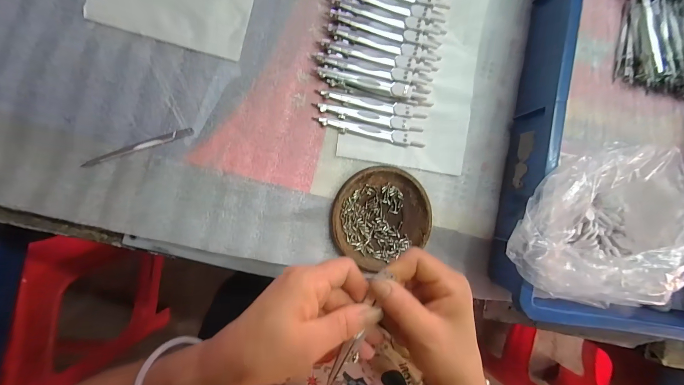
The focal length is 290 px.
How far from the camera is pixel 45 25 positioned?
0.942 feet

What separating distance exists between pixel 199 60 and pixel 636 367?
3.047 ft

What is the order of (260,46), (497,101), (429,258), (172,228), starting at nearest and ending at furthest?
(429,258) → (172,228) → (260,46) → (497,101)

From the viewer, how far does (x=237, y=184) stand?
30.5cm

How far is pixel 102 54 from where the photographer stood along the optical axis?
0.293 metres

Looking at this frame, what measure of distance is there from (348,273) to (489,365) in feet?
3.537

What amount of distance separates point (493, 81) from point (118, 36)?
16.60 inches

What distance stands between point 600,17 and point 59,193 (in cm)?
65.9

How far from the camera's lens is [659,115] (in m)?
0.395

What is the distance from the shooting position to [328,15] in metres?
0.327

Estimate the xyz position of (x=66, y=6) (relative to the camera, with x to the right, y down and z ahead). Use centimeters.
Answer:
(-27.5, -18.5, 29.0)

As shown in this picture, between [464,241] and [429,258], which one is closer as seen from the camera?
[429,258]

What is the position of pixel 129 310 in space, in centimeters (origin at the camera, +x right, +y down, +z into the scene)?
(-54.6, 30.2, 74.8)

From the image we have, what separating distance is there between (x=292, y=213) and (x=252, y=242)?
5.0 cm

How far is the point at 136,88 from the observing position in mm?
298

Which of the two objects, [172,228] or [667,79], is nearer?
[172,228]

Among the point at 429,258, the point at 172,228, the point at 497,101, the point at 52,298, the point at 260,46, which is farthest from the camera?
the point at 52,298

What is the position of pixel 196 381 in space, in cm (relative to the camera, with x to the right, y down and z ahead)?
(-9.6, 12.4, 19.1)

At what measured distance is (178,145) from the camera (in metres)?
0.300

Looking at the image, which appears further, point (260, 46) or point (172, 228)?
point (260, 46)

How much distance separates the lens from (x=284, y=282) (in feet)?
0.667

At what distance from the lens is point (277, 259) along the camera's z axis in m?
0.299

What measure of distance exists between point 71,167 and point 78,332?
555 mm
